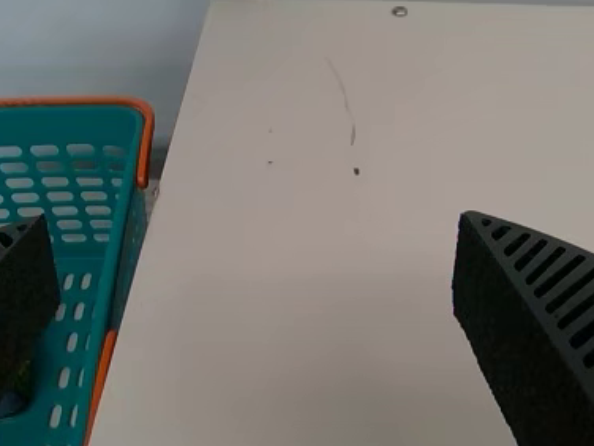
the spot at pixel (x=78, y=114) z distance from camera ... 53.6 centimetres
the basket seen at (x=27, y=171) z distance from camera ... 57.5 centimetres
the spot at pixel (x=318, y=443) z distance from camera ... 28.8 centimetres
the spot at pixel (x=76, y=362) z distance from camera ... 56.9 centimetres
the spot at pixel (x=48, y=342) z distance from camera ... 58.4 centimetres
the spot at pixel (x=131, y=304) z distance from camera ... 34.0 centimetres
